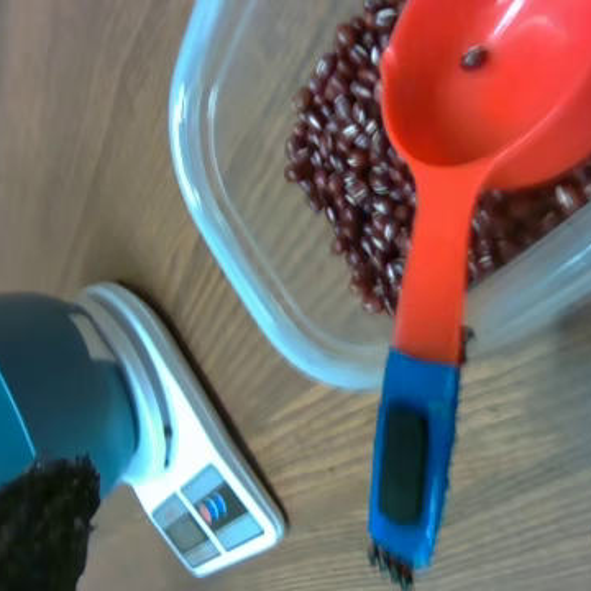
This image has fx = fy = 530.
> Relative to the gripper's current aim, how far over and up or down is the scale @ x=210, y=509?
(A) left: 3.9 in, up: 8.1 in
(B) right: 3.9 in, down: 8.1 in
(C) right: 3.9 in, up: 8.1 in
(D) left: 3.9 in, down: 8.1 in
D
> Relative to the gripper's current aim, how far over and up or down is the orange-red plastic scoop @ x=499, y=122?
(A) right: 1.4 in, up: 2.1 in
(B) right: 1.4 in, down: 2.1 in
(C) left: 1.4 in, up: 2.1 in
(D) left: 1.4 in, down: 2.1 in
A
> Quick one: depth of the orange-red plastic scoop @ x=499, y=122?
(A) 2.8 in
(B) 10.2 in
(C) 5.4 in
C
